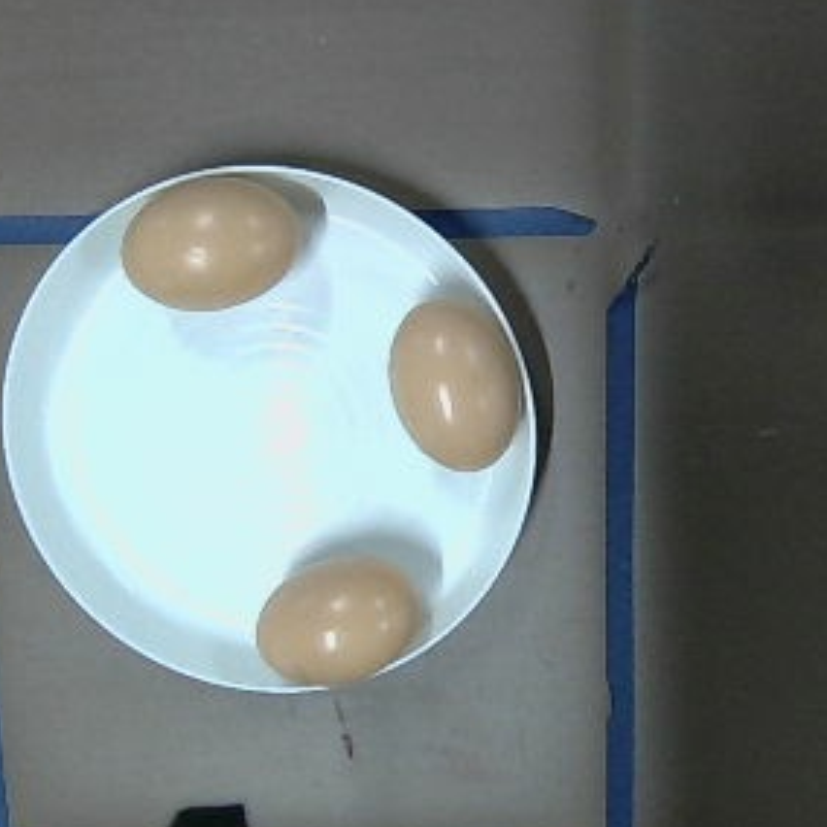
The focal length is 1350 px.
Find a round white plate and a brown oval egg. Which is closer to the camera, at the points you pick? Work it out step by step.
Round white plate: pixel (196, 458), depth ≈ 47.5 cm
Brown oval egg: pixel (208, 243), depth ≈ 42.7 cm
Comparison: 42.7 < 47.5
Answer: brown oval egg
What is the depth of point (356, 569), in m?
0.461
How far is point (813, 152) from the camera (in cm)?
44.5
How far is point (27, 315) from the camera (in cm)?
45.4
